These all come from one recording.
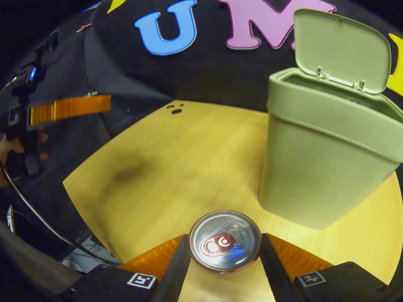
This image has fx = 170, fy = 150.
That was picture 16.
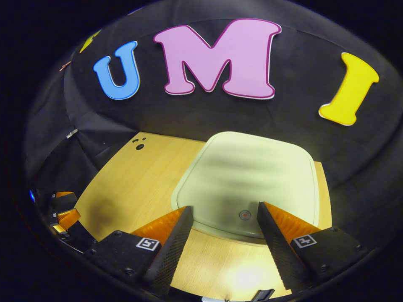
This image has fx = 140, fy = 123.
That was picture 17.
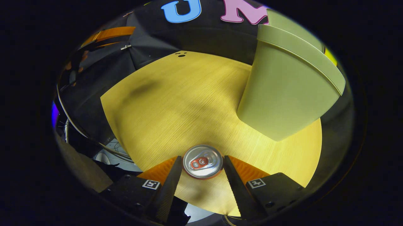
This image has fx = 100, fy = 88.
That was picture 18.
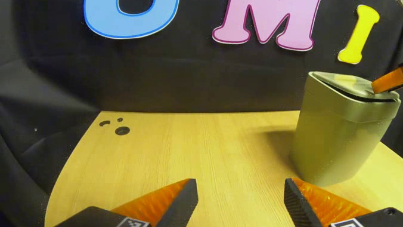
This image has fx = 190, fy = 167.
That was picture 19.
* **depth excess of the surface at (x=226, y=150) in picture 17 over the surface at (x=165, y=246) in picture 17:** 162 mm
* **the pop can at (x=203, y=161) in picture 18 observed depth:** 130 mm
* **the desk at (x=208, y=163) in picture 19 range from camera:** 520 mm
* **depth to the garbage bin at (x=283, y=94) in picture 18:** 123 mm
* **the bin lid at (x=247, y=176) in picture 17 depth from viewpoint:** 183 mm
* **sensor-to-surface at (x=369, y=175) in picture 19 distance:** 392 mm
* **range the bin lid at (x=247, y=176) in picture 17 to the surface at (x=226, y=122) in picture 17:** 330 mm
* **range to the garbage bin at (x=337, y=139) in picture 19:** 328 mm
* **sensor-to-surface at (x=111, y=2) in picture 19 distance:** 396 mm
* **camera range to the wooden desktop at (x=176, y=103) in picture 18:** 298 mm
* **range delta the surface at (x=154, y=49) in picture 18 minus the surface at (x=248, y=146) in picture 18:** 414 mm
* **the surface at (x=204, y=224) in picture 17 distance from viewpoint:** 137 mm
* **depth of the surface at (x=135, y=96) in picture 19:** 666 mm
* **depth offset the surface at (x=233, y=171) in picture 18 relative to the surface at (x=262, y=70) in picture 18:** -28 mm
